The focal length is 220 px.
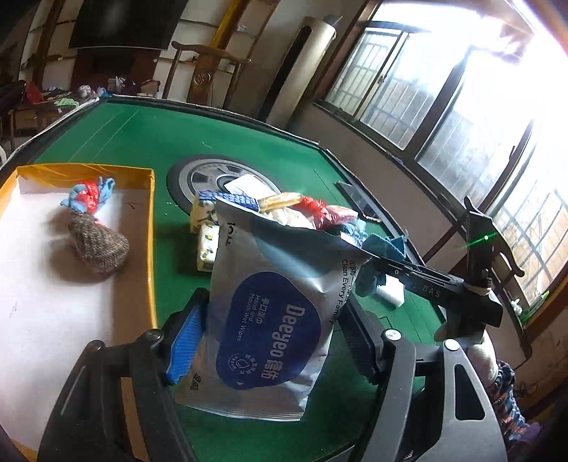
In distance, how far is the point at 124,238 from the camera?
0.534ft

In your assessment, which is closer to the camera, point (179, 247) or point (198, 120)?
point (179, 247)

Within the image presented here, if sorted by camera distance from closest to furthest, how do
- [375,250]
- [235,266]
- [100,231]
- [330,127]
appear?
[235,266]
[100,231]
[375,250]
[330,127]

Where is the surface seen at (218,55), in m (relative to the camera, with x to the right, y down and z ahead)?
(-0.342, -0.966, 0.883)

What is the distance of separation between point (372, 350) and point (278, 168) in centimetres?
49.2

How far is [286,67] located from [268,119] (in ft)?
1.946

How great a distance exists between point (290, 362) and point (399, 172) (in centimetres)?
139.1

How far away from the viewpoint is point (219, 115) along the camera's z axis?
0.633 m

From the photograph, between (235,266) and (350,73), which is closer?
(235,266)

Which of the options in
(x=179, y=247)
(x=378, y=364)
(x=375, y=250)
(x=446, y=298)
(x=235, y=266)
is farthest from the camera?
(x=375, y=250)

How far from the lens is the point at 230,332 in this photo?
3.55 inches

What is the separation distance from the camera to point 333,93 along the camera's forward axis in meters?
2.029

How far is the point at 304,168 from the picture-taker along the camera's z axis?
0.606m

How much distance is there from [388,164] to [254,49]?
5.727ft

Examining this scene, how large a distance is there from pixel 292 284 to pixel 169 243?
19.2cm

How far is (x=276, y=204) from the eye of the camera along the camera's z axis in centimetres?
31.0

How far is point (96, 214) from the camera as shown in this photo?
0.628 ft

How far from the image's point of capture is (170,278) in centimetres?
19.7

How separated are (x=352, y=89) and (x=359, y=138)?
2.795 ft

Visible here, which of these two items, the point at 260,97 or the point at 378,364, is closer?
the point at 378,364

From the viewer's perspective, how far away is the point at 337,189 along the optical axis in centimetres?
60.5

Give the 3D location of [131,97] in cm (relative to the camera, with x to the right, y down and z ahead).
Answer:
(-47.5, -43.1, 47.8)

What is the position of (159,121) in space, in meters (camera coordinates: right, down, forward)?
(-0.316, -0.283, 0.449)
